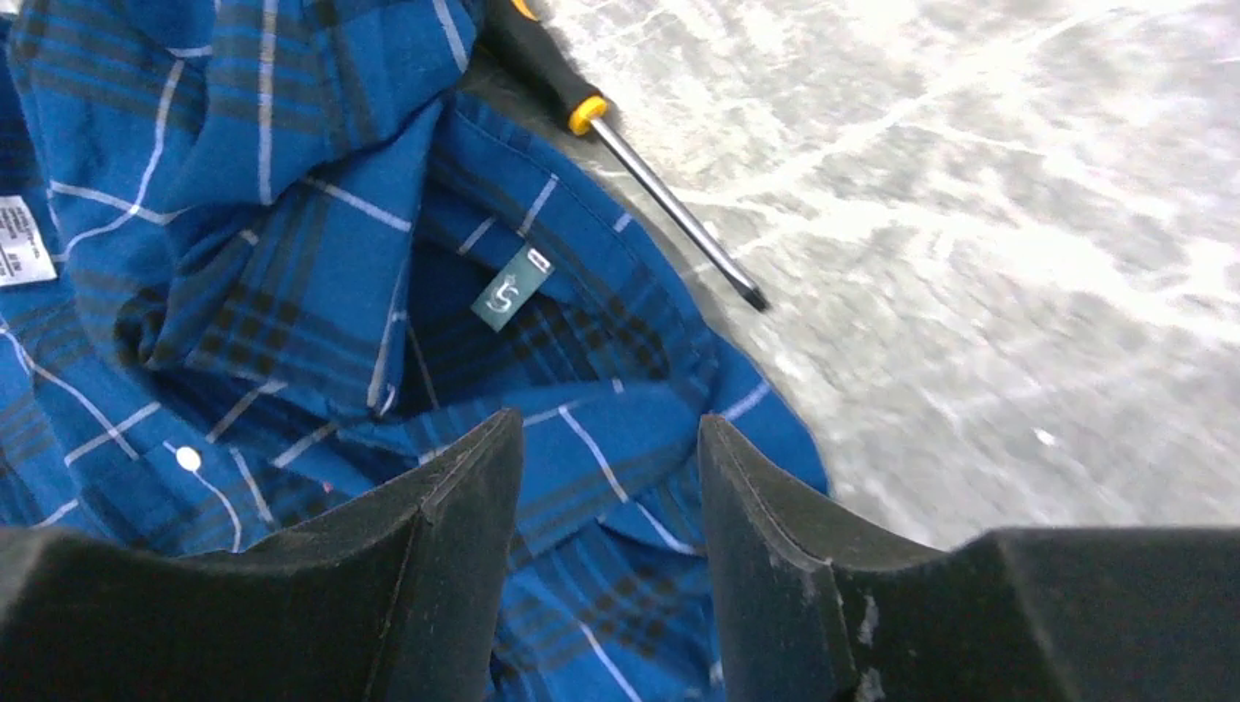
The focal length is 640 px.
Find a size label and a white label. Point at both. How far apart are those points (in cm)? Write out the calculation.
Size label: pixel (513, 288), depth ≈ 25.6 cm
White label: pixel (19, 242), depth ≈ 31.5 cm
Gap across the image ≈ 26.2 cm
Depth gap = 31.5 - 25.6 = 5.9 cm
Total distance = √(gap across the image² + depth gap²) = √(26.2² + 5.9²) = 26.9 cm
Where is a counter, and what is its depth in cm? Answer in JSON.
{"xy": [1024, 293], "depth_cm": 22.1}
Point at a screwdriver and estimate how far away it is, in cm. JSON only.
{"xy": [666, 205], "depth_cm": 24.4}
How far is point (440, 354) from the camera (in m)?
0.280
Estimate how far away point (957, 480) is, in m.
0.235
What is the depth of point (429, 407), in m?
0.273
